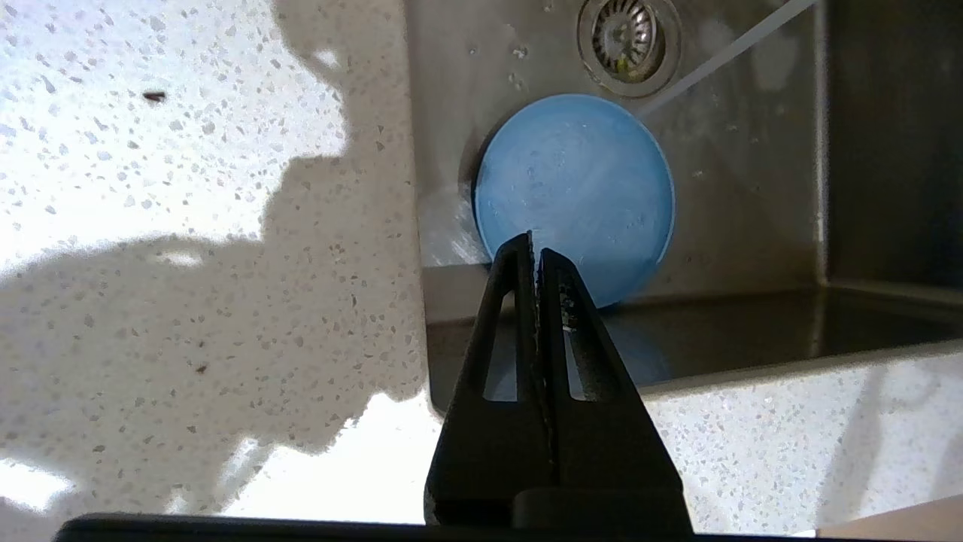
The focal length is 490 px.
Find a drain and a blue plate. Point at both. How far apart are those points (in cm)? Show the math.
Drain: pixel (630, 44), depth ≈ 49.8 cm
Blue plate: pixel (573, 183), depth ≈ 46.3 cm
Offset in the image plane ≈ 16.3 cm
Depth offset = 49.8 - 46.3 = 3.5 cm
Total distance = sqrt(offset in the image plane^2 + depth offset^2) = sqrt(16.3^2 + 3.5^2) = 16.7 cm
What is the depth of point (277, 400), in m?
0.214
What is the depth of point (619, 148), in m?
0.467
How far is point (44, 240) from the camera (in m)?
0.189
